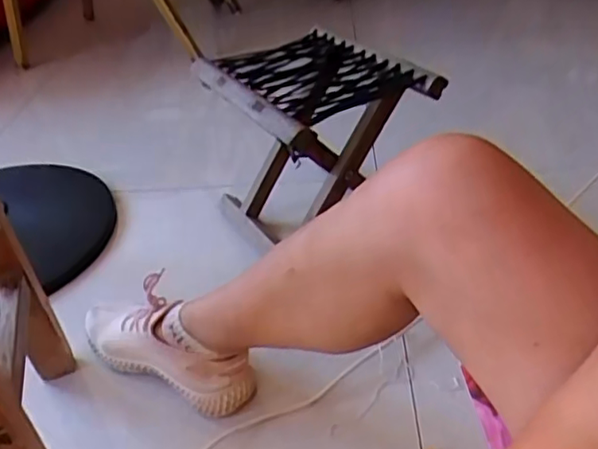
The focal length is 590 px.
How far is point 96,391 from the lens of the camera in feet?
2.338

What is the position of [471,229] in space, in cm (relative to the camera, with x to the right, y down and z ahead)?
(10.6, 0.3, 36.7)

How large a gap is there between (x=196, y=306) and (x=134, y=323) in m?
0.095

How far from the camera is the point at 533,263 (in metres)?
0.363

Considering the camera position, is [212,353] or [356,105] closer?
[212,353]

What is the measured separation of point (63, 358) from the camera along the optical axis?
2.381 ft

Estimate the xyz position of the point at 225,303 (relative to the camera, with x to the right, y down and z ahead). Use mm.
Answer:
(-73, 79, 591)

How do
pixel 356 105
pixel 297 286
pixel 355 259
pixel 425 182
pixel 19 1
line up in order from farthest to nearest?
pixel 19 1, pixel 356 105, pixel 297 286, pixel 355 259, pixel 425 182

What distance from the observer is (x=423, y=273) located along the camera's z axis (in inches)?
15.52

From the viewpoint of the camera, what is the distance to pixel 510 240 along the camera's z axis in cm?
36.4

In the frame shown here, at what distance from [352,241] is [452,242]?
0.258 feet

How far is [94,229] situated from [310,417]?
1.925 ft

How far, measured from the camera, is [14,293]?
0.596 metres

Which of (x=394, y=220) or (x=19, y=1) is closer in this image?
(x=394, y=220)

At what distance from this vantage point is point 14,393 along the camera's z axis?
1.636ft

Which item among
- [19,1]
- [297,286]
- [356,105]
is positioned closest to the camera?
[297,286]

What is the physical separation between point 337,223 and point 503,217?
126mm

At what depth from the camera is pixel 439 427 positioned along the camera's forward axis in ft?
2.094

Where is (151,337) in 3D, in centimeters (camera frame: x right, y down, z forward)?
(-16.7, 12.8, 67.4)

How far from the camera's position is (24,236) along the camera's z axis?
104.5 cm

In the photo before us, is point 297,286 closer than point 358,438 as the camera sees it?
Yes

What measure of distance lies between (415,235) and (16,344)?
39.0 centimetres

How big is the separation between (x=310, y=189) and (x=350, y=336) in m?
0.564
